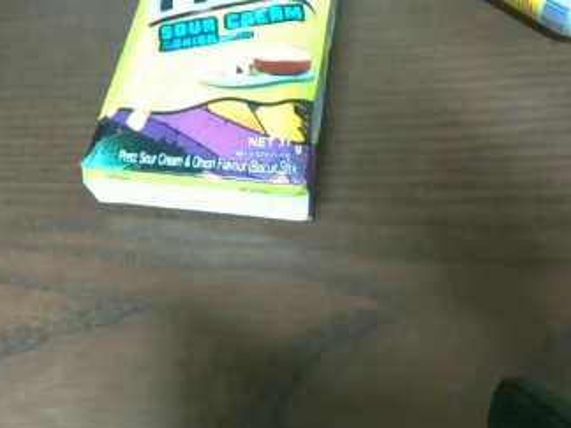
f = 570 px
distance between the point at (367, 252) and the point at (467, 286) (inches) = 1.3
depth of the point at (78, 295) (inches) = 7.5
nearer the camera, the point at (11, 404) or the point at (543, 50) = point at (11, 404)
